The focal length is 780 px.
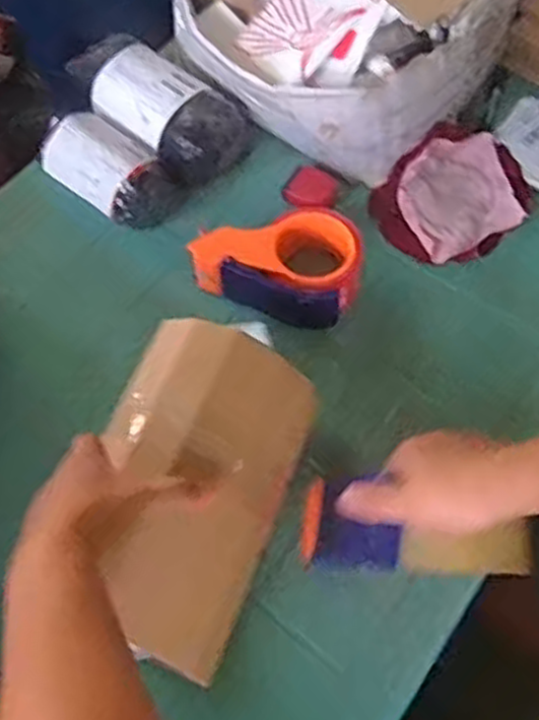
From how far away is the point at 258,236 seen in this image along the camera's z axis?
28.35 inches

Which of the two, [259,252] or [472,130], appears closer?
[259,252]

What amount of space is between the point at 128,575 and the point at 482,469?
0.264 metres

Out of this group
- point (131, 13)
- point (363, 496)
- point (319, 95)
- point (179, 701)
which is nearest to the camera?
point (363, 496)

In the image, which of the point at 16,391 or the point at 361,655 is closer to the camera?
the point at 361,655

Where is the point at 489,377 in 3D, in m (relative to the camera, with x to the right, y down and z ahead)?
(0.200, 0.012, 0.719)

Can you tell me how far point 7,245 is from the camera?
2.575 feet

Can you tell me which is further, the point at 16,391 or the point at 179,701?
the point at 16,391

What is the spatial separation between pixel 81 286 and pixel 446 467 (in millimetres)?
451

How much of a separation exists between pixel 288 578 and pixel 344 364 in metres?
0.190

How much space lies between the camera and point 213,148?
2.519 ft

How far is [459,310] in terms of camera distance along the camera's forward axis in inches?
29.10

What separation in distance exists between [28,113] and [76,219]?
17.29 inches

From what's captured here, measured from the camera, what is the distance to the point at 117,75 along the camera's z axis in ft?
2.526

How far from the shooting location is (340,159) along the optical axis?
77.6 centimetres

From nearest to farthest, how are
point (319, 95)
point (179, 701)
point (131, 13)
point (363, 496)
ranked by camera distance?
point (363, 496) < point (179, 701) < point (319, 95) < point (131, 13)

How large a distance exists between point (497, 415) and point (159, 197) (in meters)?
0.381

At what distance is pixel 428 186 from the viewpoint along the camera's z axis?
0.783 m

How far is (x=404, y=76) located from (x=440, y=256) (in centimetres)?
18.2

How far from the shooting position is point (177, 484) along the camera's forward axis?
543 millimetres

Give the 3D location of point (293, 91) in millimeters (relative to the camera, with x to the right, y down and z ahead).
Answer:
(23, -249, 692)

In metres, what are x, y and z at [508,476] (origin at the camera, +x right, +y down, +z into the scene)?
(0.143, 0.067, 0.485)

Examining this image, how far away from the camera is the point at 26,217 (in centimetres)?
79.3
